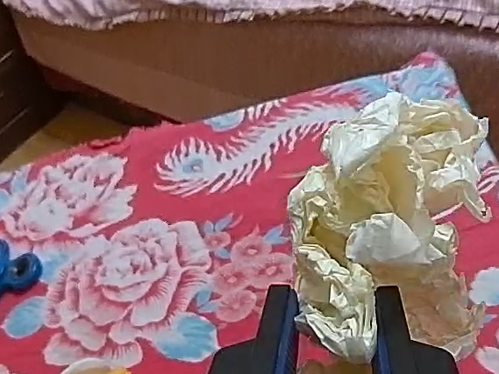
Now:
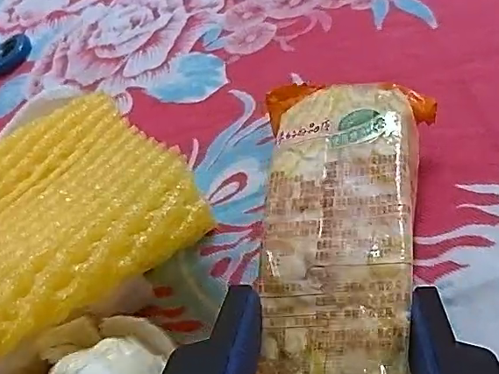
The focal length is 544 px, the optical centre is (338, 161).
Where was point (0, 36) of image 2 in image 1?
[11, 247]
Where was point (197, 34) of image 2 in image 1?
[191, 293]
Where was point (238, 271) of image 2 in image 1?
out of view
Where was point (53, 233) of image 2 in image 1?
out of view
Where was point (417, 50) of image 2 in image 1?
hidden
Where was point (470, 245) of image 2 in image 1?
out of view
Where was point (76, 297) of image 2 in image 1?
out of view
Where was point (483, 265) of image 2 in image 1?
out of view
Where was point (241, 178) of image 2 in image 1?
out of view
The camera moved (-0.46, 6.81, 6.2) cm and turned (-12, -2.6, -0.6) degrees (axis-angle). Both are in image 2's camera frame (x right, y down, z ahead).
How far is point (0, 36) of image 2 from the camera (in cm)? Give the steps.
Same point in image 1: (11, 247)
Lens distortion: too large to triangulate
Depth by eye: about 30.7 cm
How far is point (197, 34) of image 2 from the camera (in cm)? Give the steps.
Same point in image 1: (191, 293)
Lens distortion: too large to triangulate
Depth by eye: about 23.7 cm
